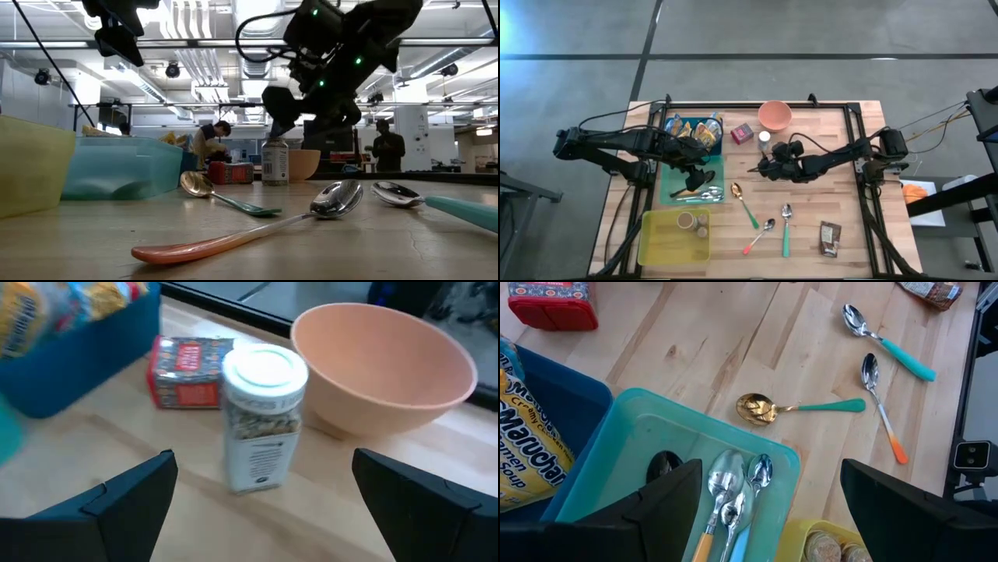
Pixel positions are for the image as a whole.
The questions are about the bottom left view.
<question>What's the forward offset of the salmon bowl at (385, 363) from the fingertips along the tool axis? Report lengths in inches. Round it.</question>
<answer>About 7 in</answer>
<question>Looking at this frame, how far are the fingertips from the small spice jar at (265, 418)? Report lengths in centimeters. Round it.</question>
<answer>About 3 cm</answer>
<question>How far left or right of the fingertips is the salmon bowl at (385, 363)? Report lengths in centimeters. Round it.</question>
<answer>Right 13 cm</answer>
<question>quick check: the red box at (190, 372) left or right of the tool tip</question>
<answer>Left</answer>
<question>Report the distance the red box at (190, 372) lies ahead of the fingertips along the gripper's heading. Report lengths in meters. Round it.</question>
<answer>About 0.13 m</answer>
